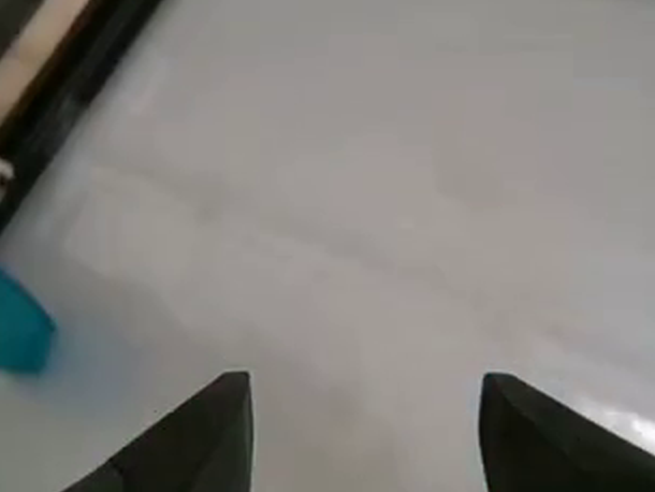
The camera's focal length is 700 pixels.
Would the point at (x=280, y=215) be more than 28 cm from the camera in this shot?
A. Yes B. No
A. Yes
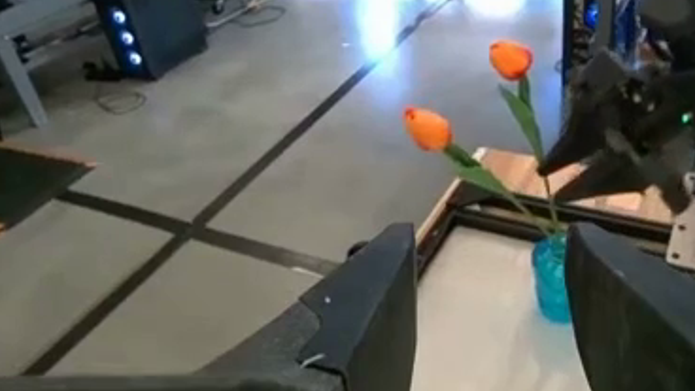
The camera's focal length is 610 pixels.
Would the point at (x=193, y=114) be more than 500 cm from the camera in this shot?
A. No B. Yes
A. No
